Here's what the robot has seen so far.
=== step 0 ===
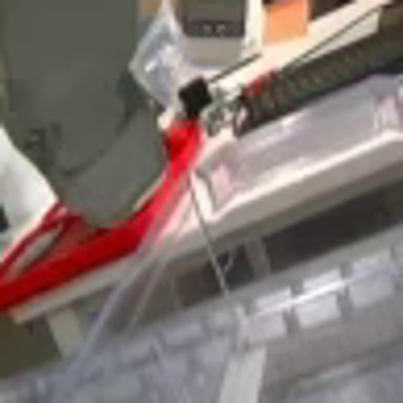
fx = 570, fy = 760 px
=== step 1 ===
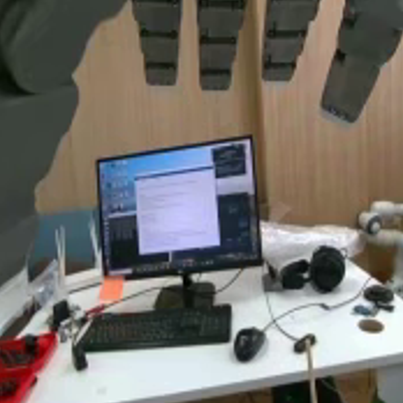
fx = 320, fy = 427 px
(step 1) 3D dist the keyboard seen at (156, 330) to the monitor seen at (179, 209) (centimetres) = 30.4
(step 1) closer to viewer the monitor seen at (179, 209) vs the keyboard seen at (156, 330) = keyboard
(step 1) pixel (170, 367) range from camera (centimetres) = 78.4
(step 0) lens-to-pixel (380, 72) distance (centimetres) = 67.8
